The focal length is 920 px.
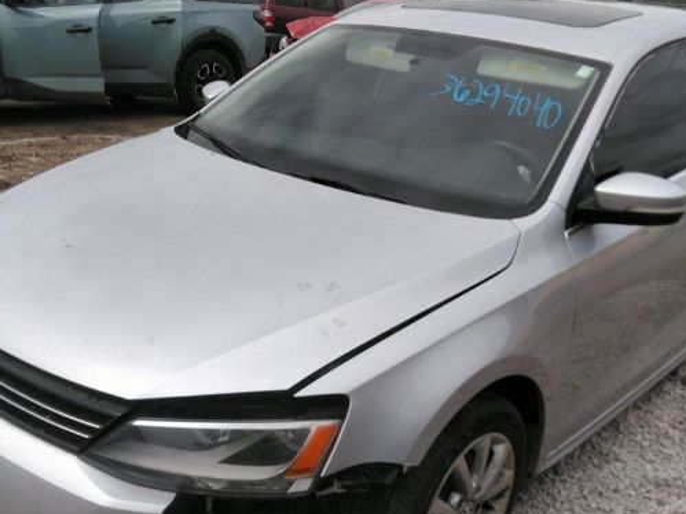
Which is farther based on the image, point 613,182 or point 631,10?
point 631,10

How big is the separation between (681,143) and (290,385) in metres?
2.20

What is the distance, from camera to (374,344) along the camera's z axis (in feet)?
7.49

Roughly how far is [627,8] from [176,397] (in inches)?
110

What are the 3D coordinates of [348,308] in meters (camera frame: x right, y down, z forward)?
(0.01, 0.13, 2.35)

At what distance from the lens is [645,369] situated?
140 inches

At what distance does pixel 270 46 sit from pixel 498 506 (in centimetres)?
1343

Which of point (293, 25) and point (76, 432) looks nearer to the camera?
point (76, 432)

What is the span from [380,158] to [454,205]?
1.25ft

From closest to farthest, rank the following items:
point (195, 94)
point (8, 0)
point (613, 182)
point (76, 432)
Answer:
point (76, 432), point (613, 182), point (8, 0), point (195, 94)

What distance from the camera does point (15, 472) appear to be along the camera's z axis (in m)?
2.15

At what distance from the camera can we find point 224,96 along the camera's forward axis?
394 cm

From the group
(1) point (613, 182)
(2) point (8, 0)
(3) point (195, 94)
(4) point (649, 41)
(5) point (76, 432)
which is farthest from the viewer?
(3) point (195, 94)

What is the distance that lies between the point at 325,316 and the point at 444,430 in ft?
1.51

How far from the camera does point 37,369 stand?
2223 millimetres

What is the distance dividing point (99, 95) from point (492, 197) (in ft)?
24.1

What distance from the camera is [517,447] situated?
9.11 feet

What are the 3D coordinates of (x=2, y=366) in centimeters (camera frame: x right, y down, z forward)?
(-85, 27, 228)

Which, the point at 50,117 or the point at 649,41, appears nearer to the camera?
the point at 649,41

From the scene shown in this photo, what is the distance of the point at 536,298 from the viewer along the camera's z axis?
106 inches

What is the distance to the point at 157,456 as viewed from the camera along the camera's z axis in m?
2.11

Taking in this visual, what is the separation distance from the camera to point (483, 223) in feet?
9.18

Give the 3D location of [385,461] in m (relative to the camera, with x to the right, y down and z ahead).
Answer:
(0.10, 0.50, 2.24)
